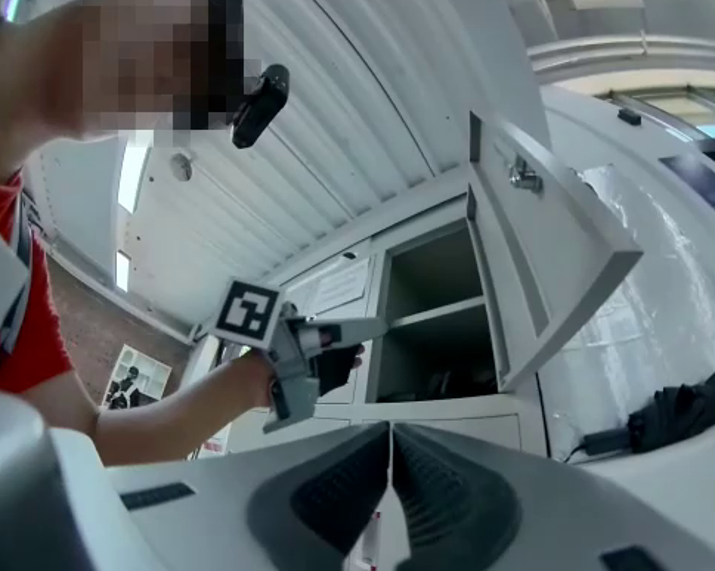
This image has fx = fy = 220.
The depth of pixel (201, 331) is 411.7 centimeters.
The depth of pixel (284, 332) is 21.3 centimeters.
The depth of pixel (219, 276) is 282.2 centimeters.
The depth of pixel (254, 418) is 58.4 centimeters.
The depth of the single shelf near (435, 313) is 46.8 centimeters.
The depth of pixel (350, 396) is 41.2 centimeters.
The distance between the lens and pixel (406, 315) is 59.9 centimeters.
